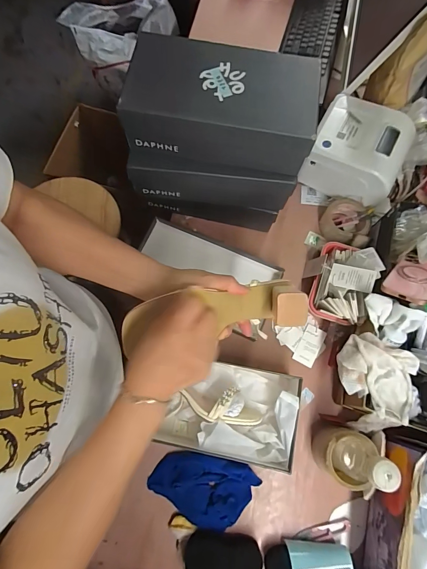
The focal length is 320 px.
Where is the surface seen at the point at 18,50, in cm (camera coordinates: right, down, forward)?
(-104.7, -125.2, 170.2)

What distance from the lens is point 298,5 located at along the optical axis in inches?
37.99

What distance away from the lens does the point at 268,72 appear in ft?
1.621

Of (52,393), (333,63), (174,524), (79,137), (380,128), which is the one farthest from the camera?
(79,137)

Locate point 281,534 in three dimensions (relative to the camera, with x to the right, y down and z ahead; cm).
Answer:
(12.0, 44.0, 55.7)

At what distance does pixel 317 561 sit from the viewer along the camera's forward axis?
51.8cm

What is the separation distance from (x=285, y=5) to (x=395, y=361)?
3.408 ft

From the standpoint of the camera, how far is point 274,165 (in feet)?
1.757

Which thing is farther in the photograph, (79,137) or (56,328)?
(79,137)

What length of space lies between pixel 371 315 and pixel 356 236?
0.200 meters

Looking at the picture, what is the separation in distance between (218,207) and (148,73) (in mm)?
261

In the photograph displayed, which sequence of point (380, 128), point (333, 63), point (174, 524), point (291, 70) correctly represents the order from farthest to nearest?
point (333, 63)
point (380, 128)
point (174, 524)
point (291, 70)

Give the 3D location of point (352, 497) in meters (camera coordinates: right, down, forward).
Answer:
(0.251, 0.384, 0.573)

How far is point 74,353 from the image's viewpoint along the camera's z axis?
34.1 cm

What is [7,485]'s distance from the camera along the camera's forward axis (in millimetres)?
233

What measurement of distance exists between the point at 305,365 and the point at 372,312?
170mm

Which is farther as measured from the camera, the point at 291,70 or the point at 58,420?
the point at 291,70

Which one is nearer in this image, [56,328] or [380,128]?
[56,328]

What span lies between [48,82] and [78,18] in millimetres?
610

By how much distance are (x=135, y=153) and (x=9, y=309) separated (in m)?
0.387

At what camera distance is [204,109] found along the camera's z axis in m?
0.480

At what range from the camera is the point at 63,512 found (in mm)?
281

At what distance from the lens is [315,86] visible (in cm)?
47.8
